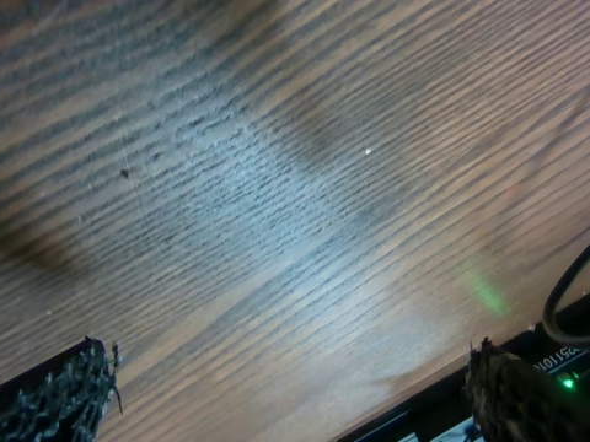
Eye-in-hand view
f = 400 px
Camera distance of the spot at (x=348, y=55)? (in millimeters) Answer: 88
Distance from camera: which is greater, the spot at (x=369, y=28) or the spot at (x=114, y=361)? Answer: spot at (x=114, y=361)
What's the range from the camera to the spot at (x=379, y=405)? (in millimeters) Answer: 262
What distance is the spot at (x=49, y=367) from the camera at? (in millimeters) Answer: 77
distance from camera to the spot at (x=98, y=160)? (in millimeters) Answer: 83
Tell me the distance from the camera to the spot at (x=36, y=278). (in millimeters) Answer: 97
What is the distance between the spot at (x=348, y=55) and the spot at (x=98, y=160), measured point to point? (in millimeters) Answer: 58
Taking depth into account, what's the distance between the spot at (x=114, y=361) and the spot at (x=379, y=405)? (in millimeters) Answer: 190
